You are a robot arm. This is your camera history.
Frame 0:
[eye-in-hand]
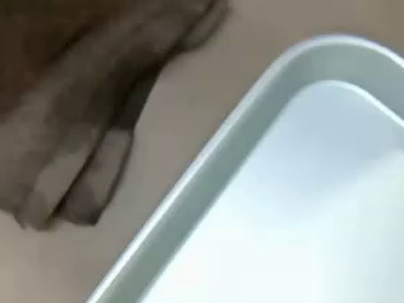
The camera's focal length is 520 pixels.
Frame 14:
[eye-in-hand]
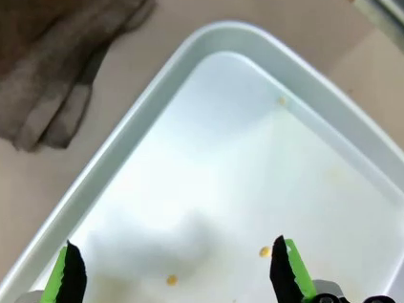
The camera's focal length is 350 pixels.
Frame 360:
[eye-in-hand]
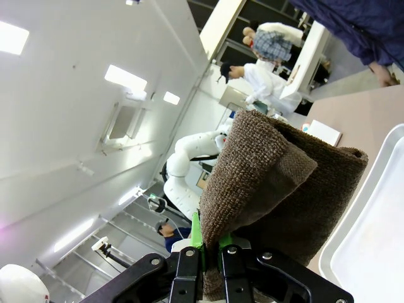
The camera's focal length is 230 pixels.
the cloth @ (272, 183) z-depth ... 10 cm.
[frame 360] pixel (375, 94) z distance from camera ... 52 cm.
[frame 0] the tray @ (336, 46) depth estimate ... 26 cm.
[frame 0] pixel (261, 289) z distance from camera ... 24 cm.
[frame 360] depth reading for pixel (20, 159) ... 153 cm.
